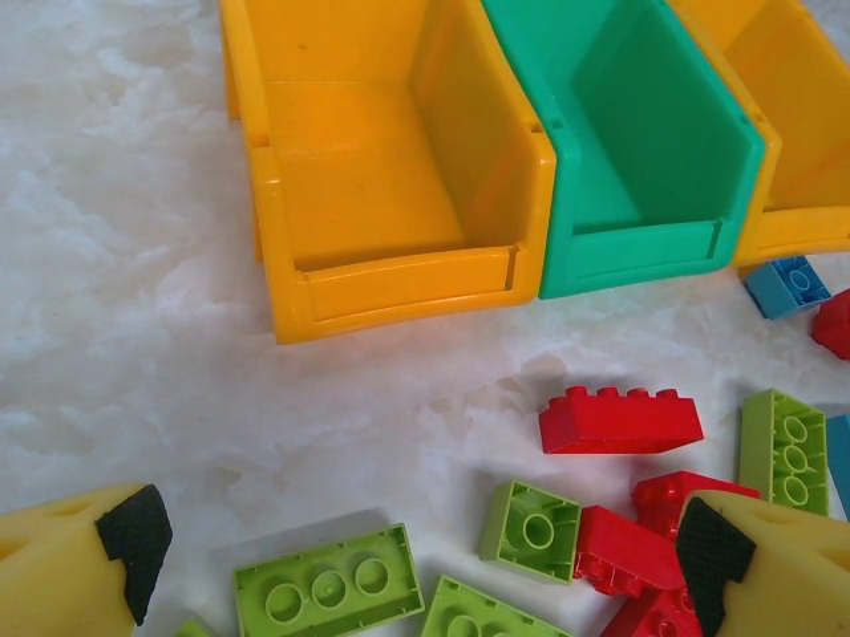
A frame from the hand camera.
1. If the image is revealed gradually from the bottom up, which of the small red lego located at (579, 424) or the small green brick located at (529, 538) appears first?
the small green brick
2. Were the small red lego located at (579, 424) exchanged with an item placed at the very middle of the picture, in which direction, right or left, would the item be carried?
right
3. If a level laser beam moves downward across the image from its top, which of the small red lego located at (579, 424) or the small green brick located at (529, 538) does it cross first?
the small red lego
